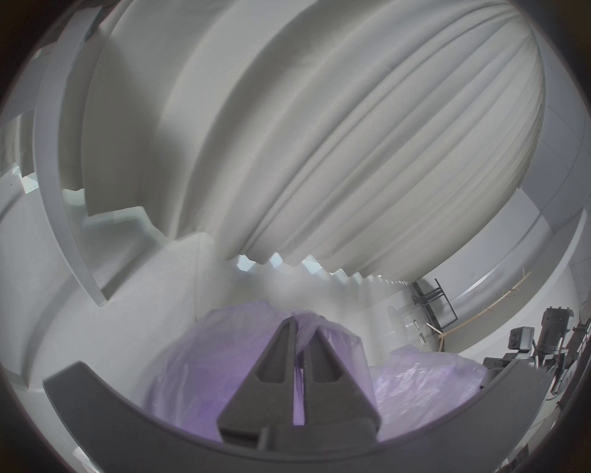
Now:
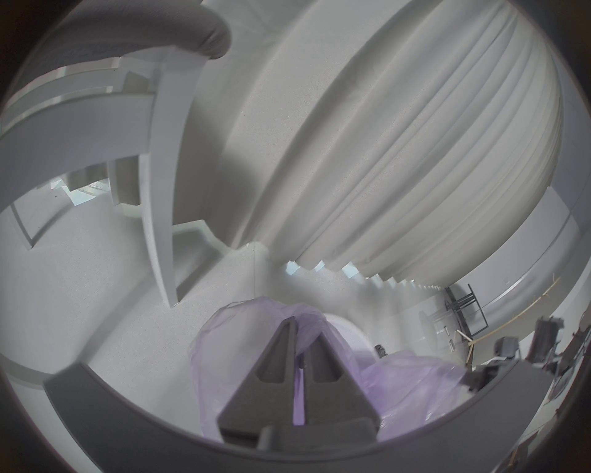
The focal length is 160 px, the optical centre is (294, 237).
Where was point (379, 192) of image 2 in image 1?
[336, 172]
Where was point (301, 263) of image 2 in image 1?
[251, 257]
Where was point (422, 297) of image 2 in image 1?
[390, 292]
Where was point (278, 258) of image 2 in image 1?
[224, 251]
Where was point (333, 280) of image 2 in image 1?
[292, 277]
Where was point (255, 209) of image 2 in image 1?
[188, 190]
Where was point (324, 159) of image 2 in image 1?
[271, 131]
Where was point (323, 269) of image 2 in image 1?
[282, 264]
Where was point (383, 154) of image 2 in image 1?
[338, 124]
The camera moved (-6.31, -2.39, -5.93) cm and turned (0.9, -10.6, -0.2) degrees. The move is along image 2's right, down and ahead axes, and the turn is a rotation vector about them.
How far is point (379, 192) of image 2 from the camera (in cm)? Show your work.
Match in image 1: (336, 172)
Lens distortion: too large to triangulate
Depth by eye ≈ 36.1 cm
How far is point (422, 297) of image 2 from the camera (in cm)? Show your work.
Match in image 1: (390, 292)
Lens distortion: too large to triangulate
Depth by eye ≈ 115.8 cm
